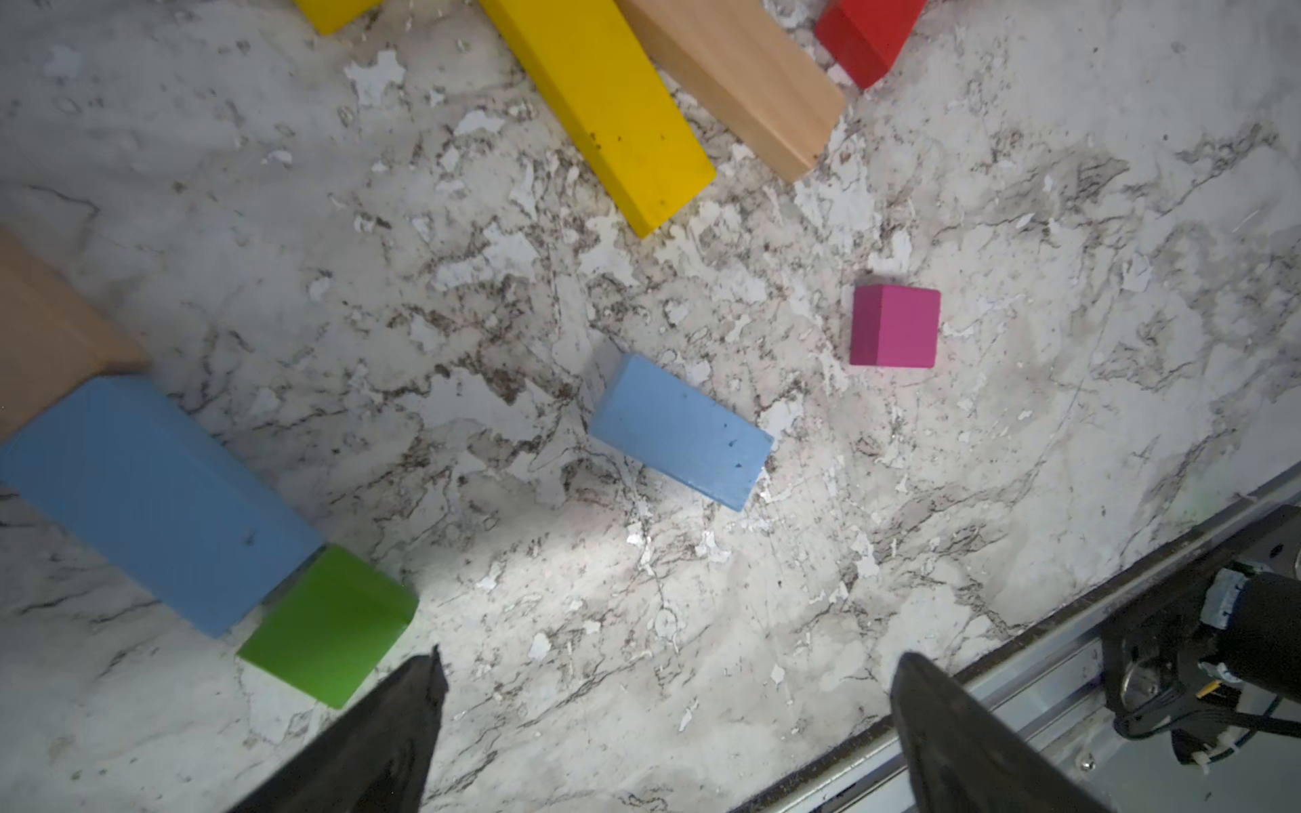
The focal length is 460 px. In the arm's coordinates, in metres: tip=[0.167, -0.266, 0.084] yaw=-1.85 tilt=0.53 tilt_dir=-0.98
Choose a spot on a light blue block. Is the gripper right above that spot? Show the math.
Light blue block: at (657, 419)
Going straight down, the gripper lands at: (585, 550)
Error right in the image ≈ 0.022 m
Error up in the image ≈ 0.045 m
Image right, in the arm's axes = (cos(yaw), sin(yaw)) = (cos(-1.85), sin(-1.85)) = (-0.276, -0.961)
Image up, in the arm's axes = (-sin(yaw), cos(yaw)) = (0.961, -0.276)
Move = error right * image right + error up * image up = 0.022 * (-0.276, -0.961) + 0.045 * (0.961, -0.276) = (0.037, -0.034) m
New position = tip + move = (0.167, -0.266) + (0.037, -0.034) = (0.204, -0.300) m
Length of the move = sqrt(0.037^2 + (-0.034)^2) = 0.050 m
Lined up (within 0.02 m)? 0.050 >= 0.02, so no
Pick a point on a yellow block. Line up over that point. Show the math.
Yellow block: at (576, 46)
Going straight down, the gripper lands at: (585, 550)
Error right in the image ≈ -0.004 m
Error up in the image ≈ 0.149 m
Image right, in the arm's axes = (cos(yaw), sin(yaw)) = (cos(-1.85), sin(-1.85)) = (-0.276, -0.961)
Image up, in the arm's axes = (-sin(yaw), cos(yaw)) = (0.961, -0.276)
Move = error right * image right + error up * image up = -0.004 * (-0.276, -0.961) + 0.149 * (0.961, -0.276) = (0.144, -0.037) m
New position = tip + move = (0.167, -0.266) + (0.144, -0.037) = (0.311, -0.303) m
Length of the move = sqrt(0.144^2 + (-0.037)^2) = 0.149 m
Already lined up (within 0.02 m)? 0.149 >= 0.02, so no
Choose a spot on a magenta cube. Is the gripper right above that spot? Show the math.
Magenta cube: at (896, 314)
Going straight down, the gripper lands at: (585, 550)
Error right in the image ≈ 0.120 m
Error up in the image ≈ 0.080 m
Image right, in the arm's axes = (cos(yaw), sin(yaw)) = (cos(-1.85), sin(-1.85)) = (-0.276, -0.961)
Image up, in the arm's axes = (-sin(yaw), cos(yaw)) = (0.961, -0.276)
Move = error right * image right + error up * image up = 0.120 * (-0.276, -0.961) + 0.080 * (0.961, -0.276) = (0.044, -0.137) m
New position = tip + move = (0.167, -0.266) + (0.044, -0.137) = (0.211, -0.403) m
Length of the move = sqrt(0.044^2 + (-0.137)^2) = 0.144 m
Lined up (within 0.02 m)? 0.144 >= 0.02, so no
